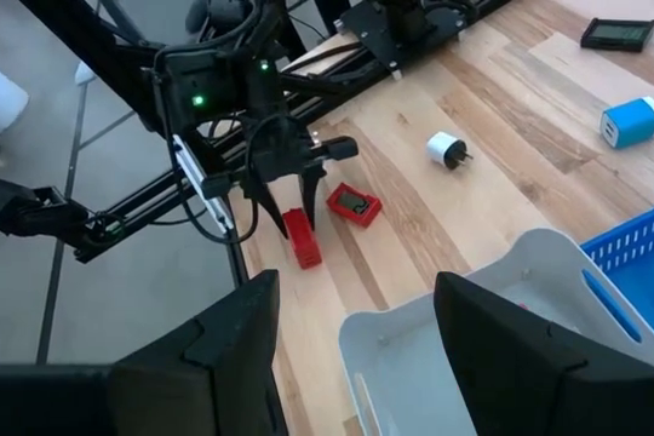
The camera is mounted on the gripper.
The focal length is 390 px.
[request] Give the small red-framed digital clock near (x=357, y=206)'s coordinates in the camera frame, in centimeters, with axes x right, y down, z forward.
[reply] [4.4, -1.8, 47.4]
